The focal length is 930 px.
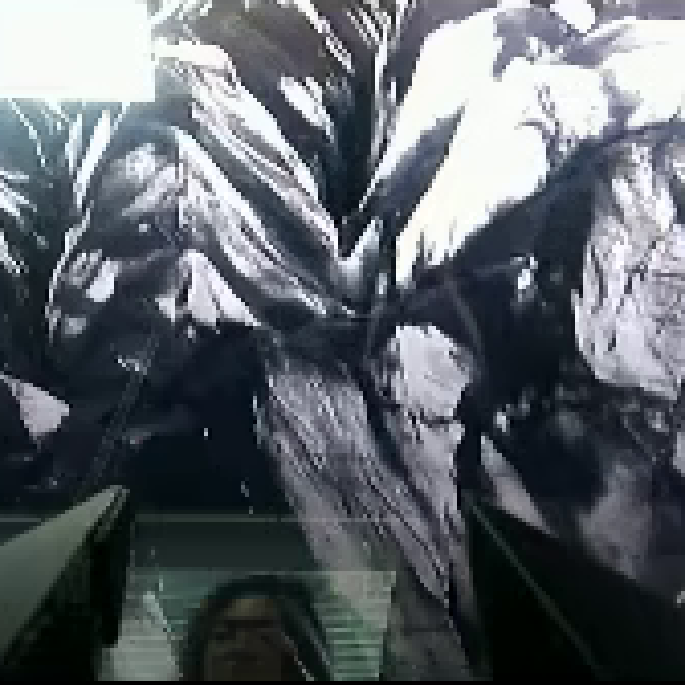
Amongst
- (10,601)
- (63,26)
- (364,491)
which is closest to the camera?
(10,601)

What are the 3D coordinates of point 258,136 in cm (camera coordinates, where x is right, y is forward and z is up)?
(-2.4, 26.9, 5.9)

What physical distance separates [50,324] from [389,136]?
12.4 cm

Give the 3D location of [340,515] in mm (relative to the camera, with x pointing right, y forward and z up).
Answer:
(-1, 330, -61)

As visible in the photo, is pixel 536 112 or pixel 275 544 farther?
pixel 275 544

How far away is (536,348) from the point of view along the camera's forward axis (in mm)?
298

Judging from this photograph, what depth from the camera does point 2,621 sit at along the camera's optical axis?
78 millimetres

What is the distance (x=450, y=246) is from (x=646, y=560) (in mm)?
138

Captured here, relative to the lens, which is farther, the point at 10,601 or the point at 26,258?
the point at 26,258

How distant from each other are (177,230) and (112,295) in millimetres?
32

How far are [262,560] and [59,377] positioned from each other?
3.96 inches

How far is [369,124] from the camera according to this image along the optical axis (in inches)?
10.50

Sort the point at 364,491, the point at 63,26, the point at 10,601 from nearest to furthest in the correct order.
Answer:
the point at 10,601, the point at 63,26, the point at 364,491

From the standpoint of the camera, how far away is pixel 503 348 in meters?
0.298

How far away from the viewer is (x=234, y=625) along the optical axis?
1.164 feet

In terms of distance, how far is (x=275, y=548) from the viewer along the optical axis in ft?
1.108

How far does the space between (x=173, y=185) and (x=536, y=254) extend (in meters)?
0.109

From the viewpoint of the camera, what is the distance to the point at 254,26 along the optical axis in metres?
0.256

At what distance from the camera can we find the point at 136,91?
26.4 cm

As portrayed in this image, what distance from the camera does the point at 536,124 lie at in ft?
0.871

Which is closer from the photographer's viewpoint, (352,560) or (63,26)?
(63,26)

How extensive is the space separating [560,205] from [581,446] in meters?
0.084

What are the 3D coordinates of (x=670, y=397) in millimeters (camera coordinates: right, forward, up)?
(103, 304, -18)
